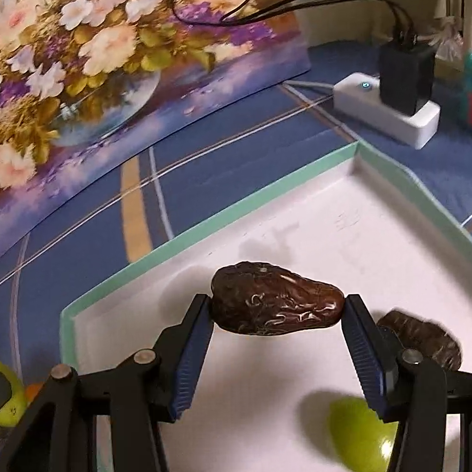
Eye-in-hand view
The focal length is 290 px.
(1) In camera depth, does carrying the white tray at (351, 222) to the green fruit at (362, 441) take it farther from the lens or closer to the lens?
Solution: Closer
(2) Quick check: is the wrinkled brown date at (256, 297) less than 15 millimetres wide?
Solution: No
(3) Determine if the white power strip sits right or left of the wrinkled brown date in the picture.
Solution: Right
